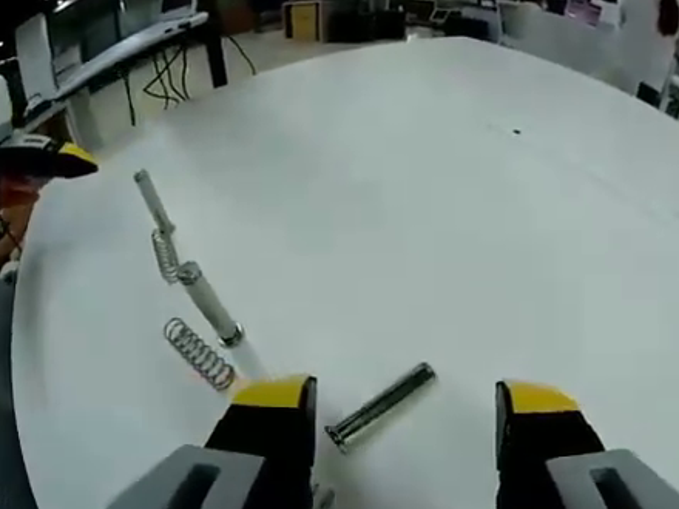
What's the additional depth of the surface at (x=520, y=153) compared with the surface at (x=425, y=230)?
Around 6.8 centimeters.
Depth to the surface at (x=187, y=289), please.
Around 14.0 centimeters.
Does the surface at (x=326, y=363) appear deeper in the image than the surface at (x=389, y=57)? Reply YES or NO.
NO.
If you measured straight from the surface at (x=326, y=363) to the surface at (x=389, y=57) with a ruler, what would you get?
Around 64.1 centimeters.
